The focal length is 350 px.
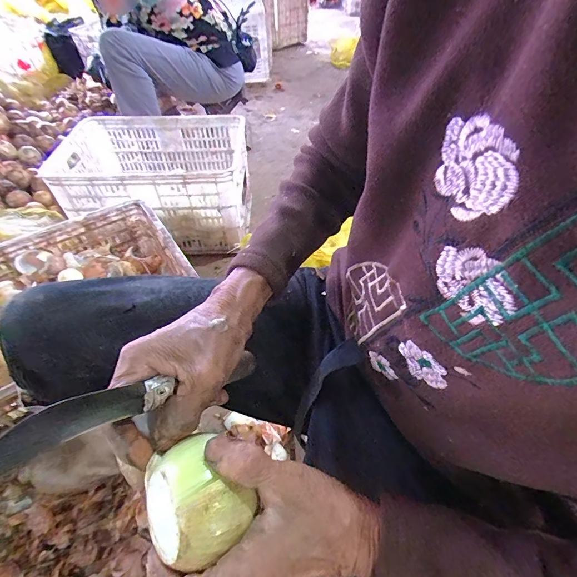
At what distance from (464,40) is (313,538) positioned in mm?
261

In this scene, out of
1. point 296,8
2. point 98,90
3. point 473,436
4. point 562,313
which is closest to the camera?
point 562,313

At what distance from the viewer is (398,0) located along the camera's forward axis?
0.167m

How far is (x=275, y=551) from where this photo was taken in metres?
0.190

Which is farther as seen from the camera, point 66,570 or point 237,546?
point 66,570

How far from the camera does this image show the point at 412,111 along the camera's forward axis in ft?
0.564

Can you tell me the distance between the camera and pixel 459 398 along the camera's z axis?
8.01 inches

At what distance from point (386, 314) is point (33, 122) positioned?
5.971 ft

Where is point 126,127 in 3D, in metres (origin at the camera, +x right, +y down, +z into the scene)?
(-0.533, -0.529, 1.140)

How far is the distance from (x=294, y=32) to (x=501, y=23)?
2.685 meters

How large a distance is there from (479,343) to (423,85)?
12.7 centimetres

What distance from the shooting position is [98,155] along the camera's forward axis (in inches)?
44.83

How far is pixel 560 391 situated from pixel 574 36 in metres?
0.131

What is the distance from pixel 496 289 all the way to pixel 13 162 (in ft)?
5.195

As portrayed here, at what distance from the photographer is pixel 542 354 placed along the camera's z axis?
144 mm

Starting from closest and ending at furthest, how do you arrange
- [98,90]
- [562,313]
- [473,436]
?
1. [562,313]
2. [473,436]
3. [98,90]

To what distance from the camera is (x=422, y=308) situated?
19.1 centimetres

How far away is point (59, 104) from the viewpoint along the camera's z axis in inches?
72.41

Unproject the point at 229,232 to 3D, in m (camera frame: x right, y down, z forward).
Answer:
(-0.179, -0.172, 1.059)

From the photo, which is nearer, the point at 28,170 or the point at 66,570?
the point at 66,570

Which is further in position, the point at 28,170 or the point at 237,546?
the point at 28,170

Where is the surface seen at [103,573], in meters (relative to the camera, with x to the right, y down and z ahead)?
(-0.296, 0.457, 0.556)

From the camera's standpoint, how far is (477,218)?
0.150 m
